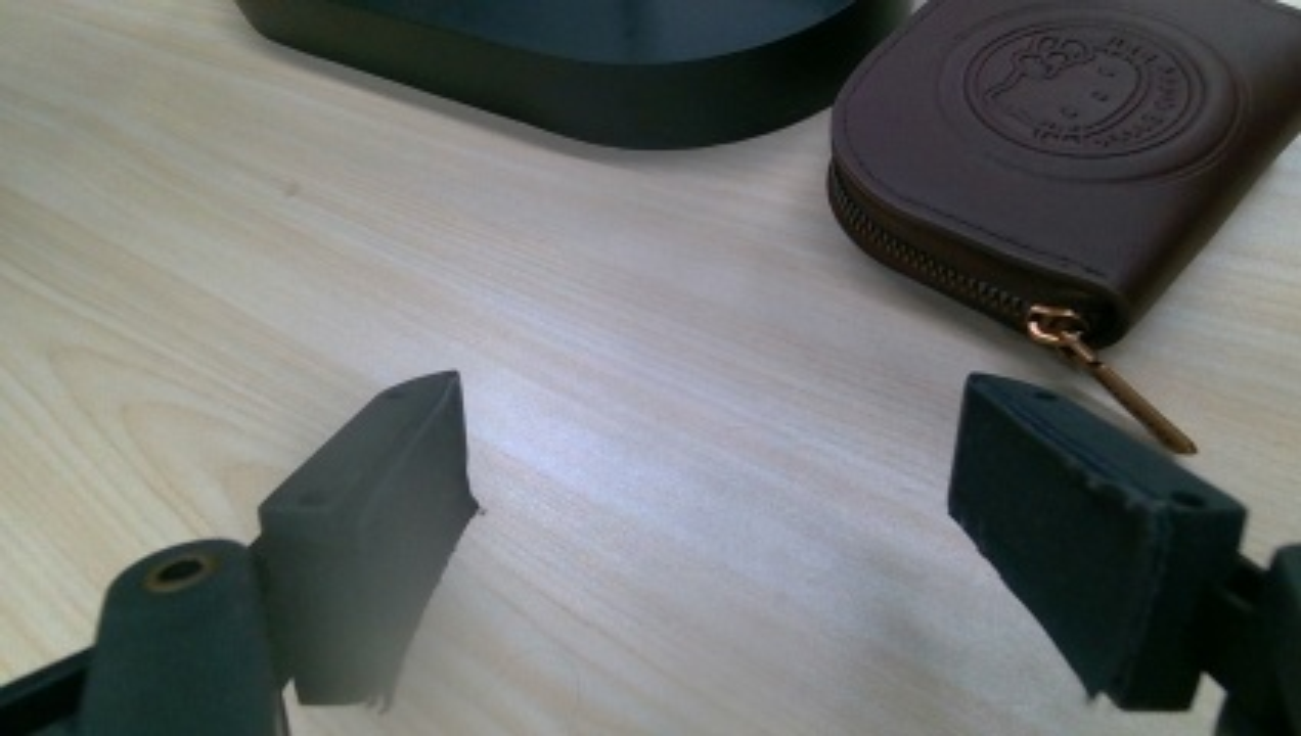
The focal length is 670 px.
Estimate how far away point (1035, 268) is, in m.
0.133
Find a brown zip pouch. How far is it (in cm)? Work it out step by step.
Pixel: (1060, 130)
Opposite edges: (838, 96), (1219, 223)
Span in the image = √((1219 - 838)² + (223 - 96)²) = 402 px
Real span ≈ 8.5 cm
Distance from the camera = focal length · real span / span in the image = 670 · 8.5 / 402 = 14.2 cm
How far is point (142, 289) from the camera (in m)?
0.202
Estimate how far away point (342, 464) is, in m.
0.072
